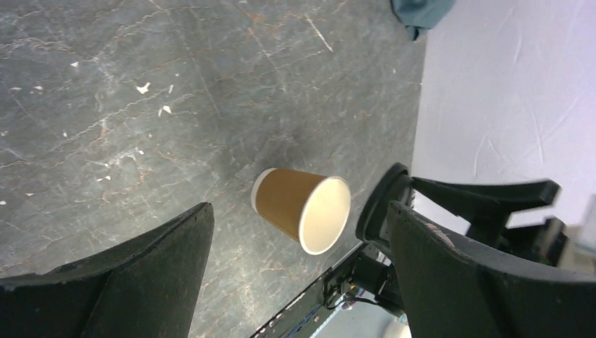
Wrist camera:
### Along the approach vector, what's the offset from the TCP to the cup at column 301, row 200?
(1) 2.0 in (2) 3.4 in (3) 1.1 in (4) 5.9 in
(2) 3.4 in

